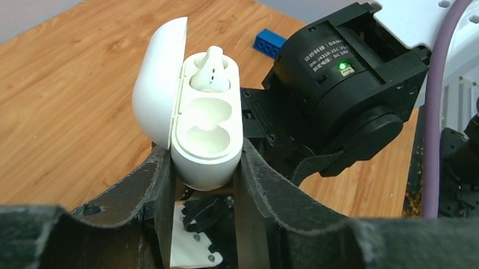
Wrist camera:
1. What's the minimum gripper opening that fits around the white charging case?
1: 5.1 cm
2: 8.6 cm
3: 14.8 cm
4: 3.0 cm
1
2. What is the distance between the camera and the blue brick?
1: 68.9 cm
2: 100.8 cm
1
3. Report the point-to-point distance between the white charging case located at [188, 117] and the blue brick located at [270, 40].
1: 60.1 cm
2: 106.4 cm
1
